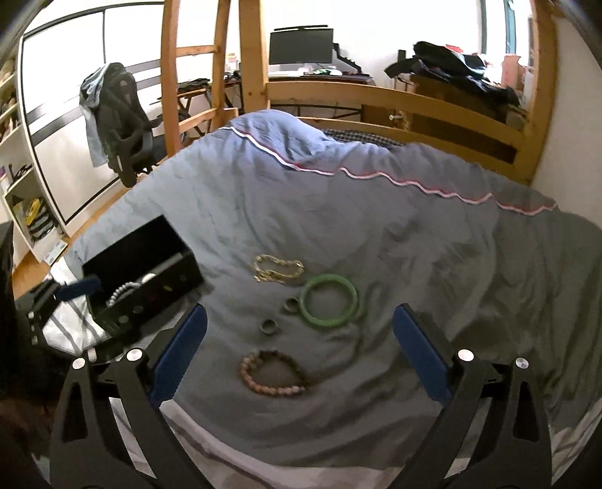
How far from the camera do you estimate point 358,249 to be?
338 mm

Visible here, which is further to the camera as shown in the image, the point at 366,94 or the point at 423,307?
the point at 366,94

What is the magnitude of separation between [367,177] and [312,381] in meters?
0.40

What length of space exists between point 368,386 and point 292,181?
405 millimetres

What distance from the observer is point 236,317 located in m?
0.28

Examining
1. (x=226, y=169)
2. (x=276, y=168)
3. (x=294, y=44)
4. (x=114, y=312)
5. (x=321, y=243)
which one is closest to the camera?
(x=114, y=312)

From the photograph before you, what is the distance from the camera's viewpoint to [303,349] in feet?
0.81

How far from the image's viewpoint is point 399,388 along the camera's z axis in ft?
0.67

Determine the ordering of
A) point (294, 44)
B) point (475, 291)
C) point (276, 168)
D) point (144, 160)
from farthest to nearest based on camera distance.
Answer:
point (294, 44)
point (144, 160)
point (276, 168)
point (475, 291)

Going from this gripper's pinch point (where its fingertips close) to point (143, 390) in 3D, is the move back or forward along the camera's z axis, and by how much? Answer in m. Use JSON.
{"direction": "back", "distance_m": 0.084}

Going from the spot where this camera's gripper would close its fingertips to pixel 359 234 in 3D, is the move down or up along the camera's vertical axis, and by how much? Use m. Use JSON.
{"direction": "up", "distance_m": 0.051}

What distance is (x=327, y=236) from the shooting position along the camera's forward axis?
1.191 feet

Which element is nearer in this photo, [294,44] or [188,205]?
[188,205]

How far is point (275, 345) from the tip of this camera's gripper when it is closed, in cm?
14.9

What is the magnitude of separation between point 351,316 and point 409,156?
17.06 inches

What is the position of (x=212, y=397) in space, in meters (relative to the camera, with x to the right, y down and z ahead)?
(-0.098, 0.169, 0.201)

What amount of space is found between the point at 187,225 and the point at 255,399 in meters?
0.32

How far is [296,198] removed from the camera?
436mm

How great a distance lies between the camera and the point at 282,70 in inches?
61.36

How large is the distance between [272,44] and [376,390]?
7.079 ft

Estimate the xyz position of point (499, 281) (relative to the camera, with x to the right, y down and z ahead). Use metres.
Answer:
(0.290, 0.055, 0.246)

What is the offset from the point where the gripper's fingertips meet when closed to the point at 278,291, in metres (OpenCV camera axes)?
(-0.032, 0.029, 0.181)

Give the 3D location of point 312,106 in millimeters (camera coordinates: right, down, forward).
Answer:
(94, -1200, 1789)

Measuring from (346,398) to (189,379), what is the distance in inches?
6.96

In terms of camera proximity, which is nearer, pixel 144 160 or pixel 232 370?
pixel 232 370

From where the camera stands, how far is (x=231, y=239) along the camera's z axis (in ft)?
1.24

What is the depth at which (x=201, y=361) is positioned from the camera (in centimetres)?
23.2
